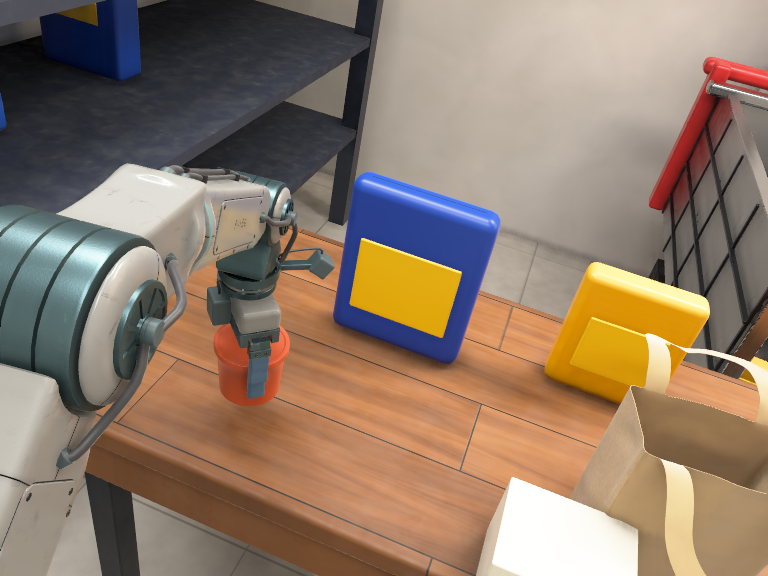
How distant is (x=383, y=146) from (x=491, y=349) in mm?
2059

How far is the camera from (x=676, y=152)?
7.419ft

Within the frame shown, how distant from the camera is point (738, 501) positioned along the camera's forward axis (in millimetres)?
666

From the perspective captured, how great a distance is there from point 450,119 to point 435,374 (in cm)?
201.3

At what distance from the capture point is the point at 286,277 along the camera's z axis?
116.5cm

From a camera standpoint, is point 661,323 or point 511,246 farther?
point 511,246

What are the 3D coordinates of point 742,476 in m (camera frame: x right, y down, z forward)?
(0.437, 0.230, 0.782)

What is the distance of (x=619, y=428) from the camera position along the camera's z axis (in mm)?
753

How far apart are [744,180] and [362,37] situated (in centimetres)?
139.1

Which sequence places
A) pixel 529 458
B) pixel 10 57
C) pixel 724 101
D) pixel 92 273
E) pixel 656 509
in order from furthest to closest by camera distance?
pixel 724 101
pixel 10 57
pixel 529 458
pixel 656 509
pixel 92 273

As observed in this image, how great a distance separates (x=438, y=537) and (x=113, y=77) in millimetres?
1420

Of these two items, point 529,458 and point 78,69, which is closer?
point 529,458

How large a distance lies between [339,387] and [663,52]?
82.67 inches

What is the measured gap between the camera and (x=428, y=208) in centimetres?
90.0

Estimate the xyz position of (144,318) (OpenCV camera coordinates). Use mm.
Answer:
(-129, 16, 346)

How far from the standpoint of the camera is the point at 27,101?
1478mm

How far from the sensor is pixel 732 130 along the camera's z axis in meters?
1.828

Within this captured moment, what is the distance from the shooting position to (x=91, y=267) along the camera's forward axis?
31.3 centimetres

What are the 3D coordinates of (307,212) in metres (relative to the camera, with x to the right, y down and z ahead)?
(-0.341, -0.337, 2.863)

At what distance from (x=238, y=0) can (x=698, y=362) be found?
2.047 meters

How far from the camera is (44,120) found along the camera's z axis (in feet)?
4.657

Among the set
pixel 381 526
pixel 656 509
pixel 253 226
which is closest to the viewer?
pixel 253 226

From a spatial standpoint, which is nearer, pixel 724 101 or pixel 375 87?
pixel 724 101
